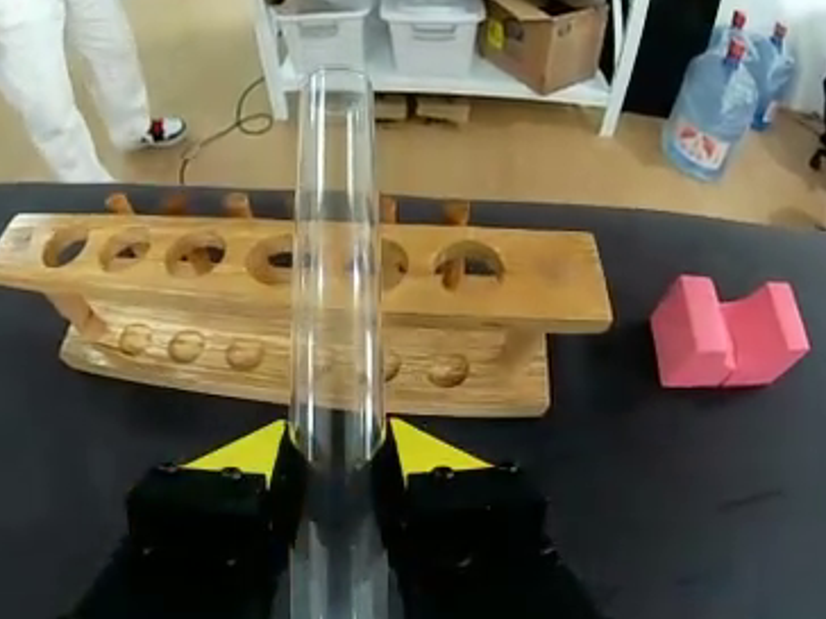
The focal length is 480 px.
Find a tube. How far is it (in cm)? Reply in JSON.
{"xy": [339, 416], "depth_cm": 10.1}
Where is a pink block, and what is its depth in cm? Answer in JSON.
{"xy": [690, 345], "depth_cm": 17.2}
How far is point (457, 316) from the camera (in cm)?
13.5
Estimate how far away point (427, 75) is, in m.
1.43
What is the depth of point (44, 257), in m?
0.17
